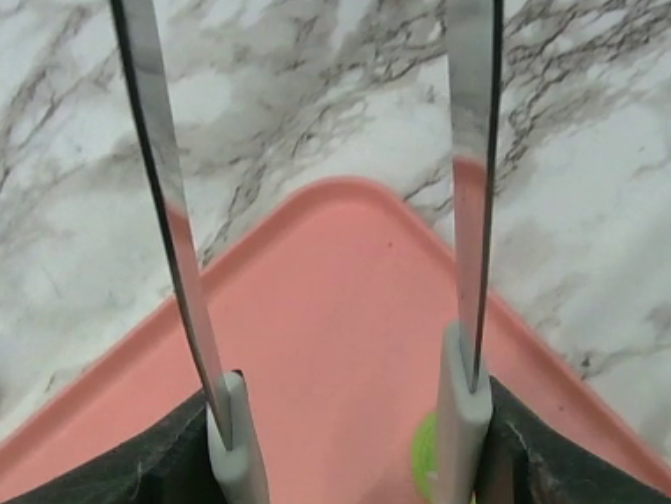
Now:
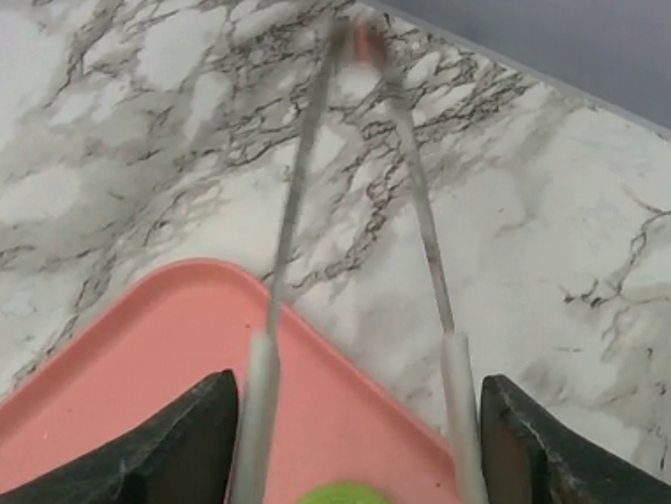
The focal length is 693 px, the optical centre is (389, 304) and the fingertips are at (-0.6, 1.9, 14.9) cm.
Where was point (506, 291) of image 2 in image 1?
[640, 231]
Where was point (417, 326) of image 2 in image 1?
[551, 258]
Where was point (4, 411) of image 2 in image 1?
[166, 310]
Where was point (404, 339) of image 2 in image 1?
[538, 268]
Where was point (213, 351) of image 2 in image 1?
[357, 267]
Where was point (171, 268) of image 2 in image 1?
[318, 185]
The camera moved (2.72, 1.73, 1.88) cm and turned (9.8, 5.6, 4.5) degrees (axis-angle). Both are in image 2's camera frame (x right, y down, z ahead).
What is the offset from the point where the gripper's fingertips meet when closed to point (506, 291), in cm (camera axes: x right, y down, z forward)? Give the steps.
Same point in image 1: (640, 231)
Lens distortion: small
Without the rotation = (640, 231) rotated by (-9.8, -5.6, -4.5) degrees = (563, 334)
Shift in x = 563 - 506 = 57 px
Pixels from centre = 563 - 389 = 174 px
Depth = (focal length * move right - pixels from centre * move ahead) / shift = (693 * 2.72 - 174 * 1.88) / 57 = (1884.96 - 327.12) / 57 = 1557.84 / 57 = 27.3 cm
Right of the camera = (x - centre x) * depth / focal length = (506 - 389) * 27.3 / 693 = 4.6 cm
Down from the camera = (y - centre y) * depth / focal length = (291 - 304) * 27.3 / 693 = -0.5 cm
Offset = (right, down, depth) - fingertips = (4.6, -0.5, 27.3) - (-0.6, 1.9, 14.9) = (5.2, -2.4, 12.4) cm
Would the fingertips close on that exact spot? no
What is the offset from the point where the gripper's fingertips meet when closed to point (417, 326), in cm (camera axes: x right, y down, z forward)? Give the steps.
Same point in image 1: (551, 258)
Lens distortion: small
Without the rotation = (551, 258) rotated by (-9.8, -5.6, -4.5) degrees = (482, 367)
Shift in x = 482 - 417 = 65 px
Pixels from centre = 482 - 389 = 93 px
Depth = (focal length * move right - pixels from centre * move ahead) / shift = (693 * 2.72 - 93 * 1.88) / 65 = (1884.96 - 174.84) / 65 = 1710.12 / 65 = 26.3 cm
Right of the camera = (x - centre x) * depth / focal length = (417 - 389) * 26.3 / 693 = 1.1 cm
Down from the camera = (y - centre y) * depth / focal length = (326 - 304) * 26.3 / 693 = 0.8 cm
Offset = (right, down, depth) - fingertips = (1.1, 0.8, 26.3) - (-0.6, 1.9, 14.9) = (1.7, -1.1, 11.4) cm
Would the fingertips close on that exact spot? no
